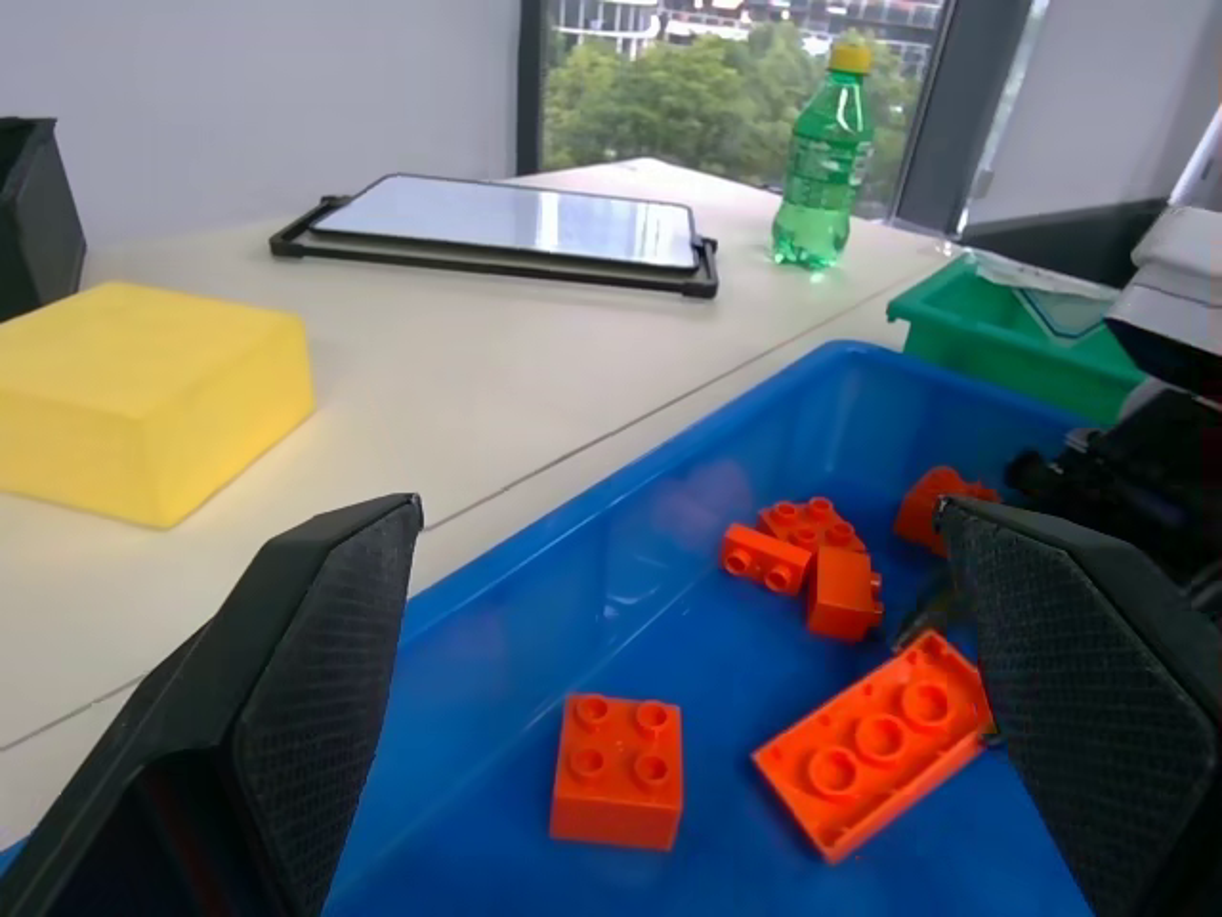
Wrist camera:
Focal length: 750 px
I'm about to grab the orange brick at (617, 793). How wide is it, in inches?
1.2 inches

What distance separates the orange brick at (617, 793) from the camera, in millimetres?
178 millimetres

